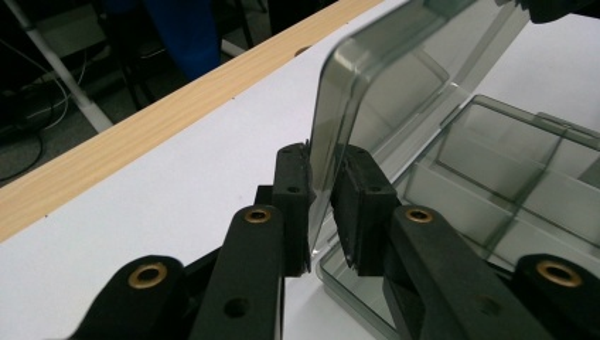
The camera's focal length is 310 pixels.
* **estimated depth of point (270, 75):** 36 cm
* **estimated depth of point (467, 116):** 25 cm
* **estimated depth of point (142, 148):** 33 cm
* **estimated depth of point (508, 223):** 18 cm
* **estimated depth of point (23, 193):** 30 cm
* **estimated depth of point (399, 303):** 7 cm
